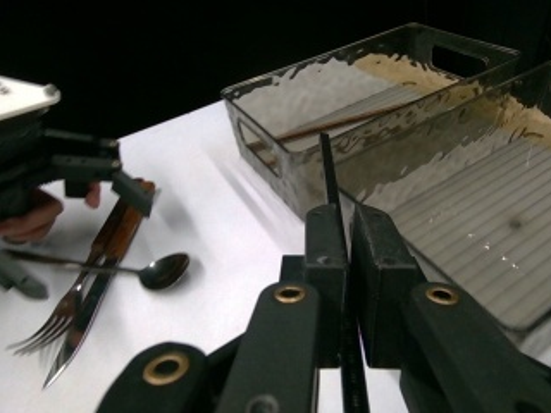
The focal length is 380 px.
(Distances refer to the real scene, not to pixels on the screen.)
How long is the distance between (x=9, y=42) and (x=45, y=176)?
0.705 m

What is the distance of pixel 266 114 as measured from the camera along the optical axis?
16.60 inches

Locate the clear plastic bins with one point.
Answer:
(493, 207)

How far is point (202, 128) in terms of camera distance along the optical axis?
1.627 ft

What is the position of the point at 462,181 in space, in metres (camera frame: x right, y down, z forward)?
(0.171, -0.023, 0.329)

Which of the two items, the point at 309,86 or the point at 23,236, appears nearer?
the point at 23,236

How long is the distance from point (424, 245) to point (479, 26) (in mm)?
1255

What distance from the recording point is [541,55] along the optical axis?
1116mm

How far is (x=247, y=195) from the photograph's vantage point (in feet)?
1.236

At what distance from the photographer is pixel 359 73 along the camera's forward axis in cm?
45.1

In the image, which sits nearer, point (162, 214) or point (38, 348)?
point (38, 348)

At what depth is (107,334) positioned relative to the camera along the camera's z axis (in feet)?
0.940

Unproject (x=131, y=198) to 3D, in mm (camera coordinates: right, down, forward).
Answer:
(-118, -6, 319)

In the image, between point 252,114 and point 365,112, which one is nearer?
point 252,114

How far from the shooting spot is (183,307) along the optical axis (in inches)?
11.44

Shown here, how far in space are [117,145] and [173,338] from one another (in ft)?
0.546

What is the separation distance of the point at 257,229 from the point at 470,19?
129.2 centimetres

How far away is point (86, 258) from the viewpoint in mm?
351
